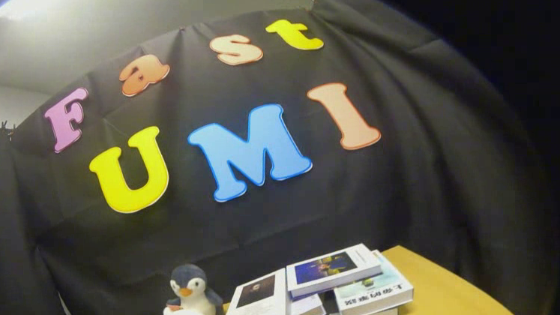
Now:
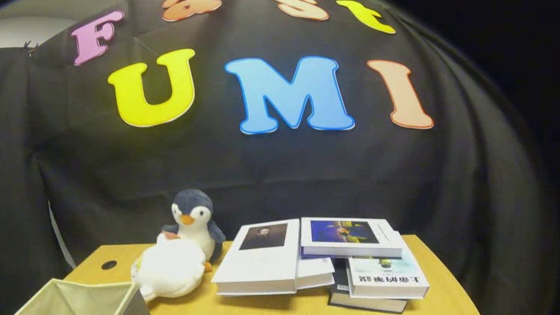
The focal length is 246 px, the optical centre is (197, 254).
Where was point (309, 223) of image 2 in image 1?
[294, 269]
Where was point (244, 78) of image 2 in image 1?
[206, 147]
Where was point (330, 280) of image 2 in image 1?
[322, 312]
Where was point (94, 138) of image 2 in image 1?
[88, 227]
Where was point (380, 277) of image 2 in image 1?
[364, 296]
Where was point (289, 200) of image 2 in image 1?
[273, 253]
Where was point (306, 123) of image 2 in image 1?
[270, 177]
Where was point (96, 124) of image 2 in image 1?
[88, 214]
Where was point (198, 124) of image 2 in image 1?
[177, 200]
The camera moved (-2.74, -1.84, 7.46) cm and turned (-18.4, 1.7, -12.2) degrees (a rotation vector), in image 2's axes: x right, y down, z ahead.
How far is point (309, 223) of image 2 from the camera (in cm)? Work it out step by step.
Match in image 1: (294, 269)
Lens distortion: too large to triangulate
Depth by eye ≈ 58.4 cm
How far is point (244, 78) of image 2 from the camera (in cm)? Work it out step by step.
Match in image 1: (206, 147)
Lens distortion: too large to triangulate
Depth by eye ≈ 54.3 cm
